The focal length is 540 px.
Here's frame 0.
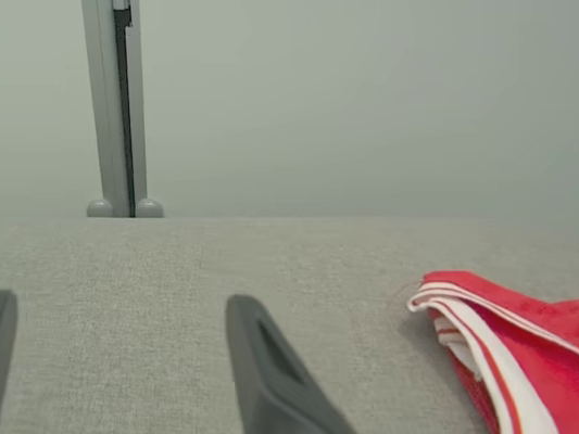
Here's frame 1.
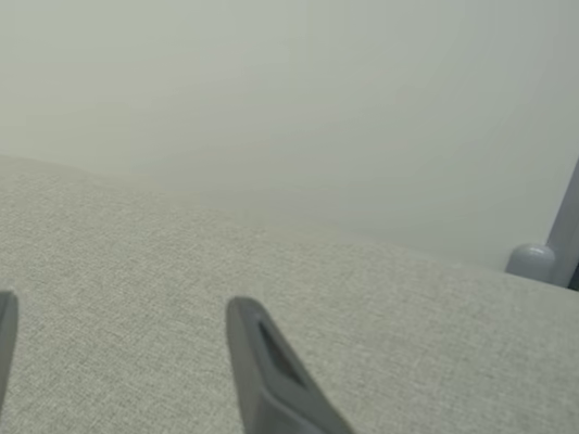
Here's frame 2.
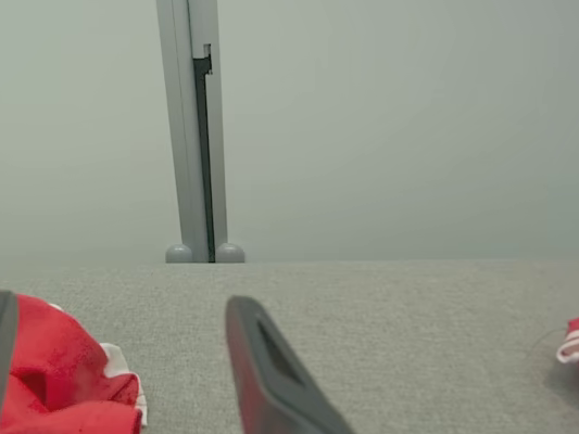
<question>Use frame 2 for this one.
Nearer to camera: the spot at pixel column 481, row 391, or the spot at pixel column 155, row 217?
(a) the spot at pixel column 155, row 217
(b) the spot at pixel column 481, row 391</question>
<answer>(b) the spot at pixel column 481, row 391</answer>
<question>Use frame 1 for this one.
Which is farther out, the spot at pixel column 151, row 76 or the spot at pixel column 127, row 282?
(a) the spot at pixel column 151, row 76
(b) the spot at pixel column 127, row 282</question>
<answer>(a) the spot at pixel column 151, row 76</answer>
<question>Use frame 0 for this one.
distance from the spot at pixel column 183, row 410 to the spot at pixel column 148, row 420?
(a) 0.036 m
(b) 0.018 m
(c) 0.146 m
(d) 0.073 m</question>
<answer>(b) 0.018 m</answer>
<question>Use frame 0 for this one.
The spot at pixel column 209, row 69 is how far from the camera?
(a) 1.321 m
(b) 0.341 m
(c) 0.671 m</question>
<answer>(c) 0.671 m</answer>
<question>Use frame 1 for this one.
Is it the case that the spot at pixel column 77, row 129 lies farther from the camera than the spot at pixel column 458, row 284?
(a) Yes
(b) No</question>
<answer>(a) Yes</answer>
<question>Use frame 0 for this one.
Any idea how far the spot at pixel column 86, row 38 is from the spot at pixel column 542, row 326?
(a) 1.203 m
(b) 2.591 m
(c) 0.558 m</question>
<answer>(c) 0.558 m</answer>
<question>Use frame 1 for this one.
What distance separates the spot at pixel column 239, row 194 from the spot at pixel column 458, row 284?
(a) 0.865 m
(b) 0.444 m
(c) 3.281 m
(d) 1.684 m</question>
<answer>(b) 0.444 m</answer>
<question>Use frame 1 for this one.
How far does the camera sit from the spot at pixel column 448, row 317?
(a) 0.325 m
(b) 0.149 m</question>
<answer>(a) 0.325 m</answer>
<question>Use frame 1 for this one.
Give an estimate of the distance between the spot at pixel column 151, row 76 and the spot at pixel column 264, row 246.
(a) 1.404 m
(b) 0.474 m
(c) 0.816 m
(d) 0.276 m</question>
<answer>(b) 0.474 m</answer>
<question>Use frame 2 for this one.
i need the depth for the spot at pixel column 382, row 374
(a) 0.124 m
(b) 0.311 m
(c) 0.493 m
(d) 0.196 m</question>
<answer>(b) 0.311 m</answer>
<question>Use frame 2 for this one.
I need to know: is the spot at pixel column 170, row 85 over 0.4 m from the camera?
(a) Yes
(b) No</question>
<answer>(a) Yes</answer>
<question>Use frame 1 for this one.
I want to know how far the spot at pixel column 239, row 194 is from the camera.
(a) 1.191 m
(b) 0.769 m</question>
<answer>(b) 0.769 m</answer>
